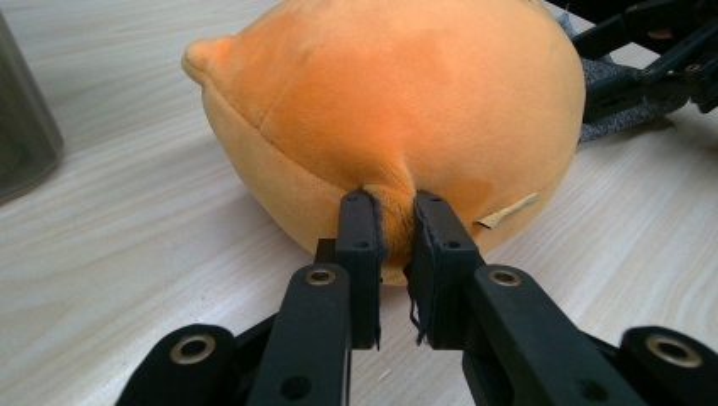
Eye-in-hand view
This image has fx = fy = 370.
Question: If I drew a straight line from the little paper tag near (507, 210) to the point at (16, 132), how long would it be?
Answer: 0.191 metres.

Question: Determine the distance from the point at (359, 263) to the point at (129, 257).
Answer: 0.123 metres.

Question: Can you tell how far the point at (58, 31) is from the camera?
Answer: 0.248 metres.

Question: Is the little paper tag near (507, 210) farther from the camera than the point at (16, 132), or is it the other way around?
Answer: The point at (16, 132).

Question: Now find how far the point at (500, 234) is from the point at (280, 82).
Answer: 0.087 metres.

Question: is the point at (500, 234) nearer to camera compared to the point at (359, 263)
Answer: No.

